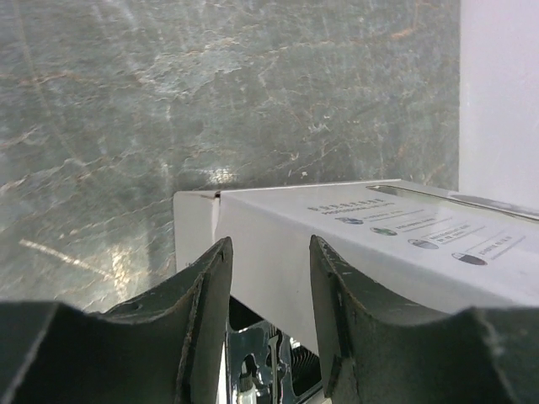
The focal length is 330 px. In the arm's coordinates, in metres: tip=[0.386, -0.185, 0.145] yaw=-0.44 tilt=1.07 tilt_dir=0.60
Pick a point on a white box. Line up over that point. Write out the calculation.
White box: pixel (444, 252)
Where the gripper would land: (152, 226)
Error right in the image ≈ 0.036 m
Error up in the image ≈ -0.001 m
Image right, in the arm's axes = (cos(yaw), sin(yaw)) = (cos(-0.44), sin(-0.44)) = (0.905, -0.426)
Image up, in the arm's axes = (-sin(yaw), cos(yaw)) = (0.426, 0.905)
Move = error right × image right + error up × image up = 0.036 × (0.905, -0.426) + (-0.001) × (0.426, 0.905) = (0.032, -0.016) m
Goal = tip + move = (0.386, -0.185) + (0.032, -0.016) = (0.418, -0.201) m
Length of the move = √(0.032² + (-0.016)²) = 0.036 m
Already lined up (within 0.02 m)? 0.036 ≥ 0.02, so no
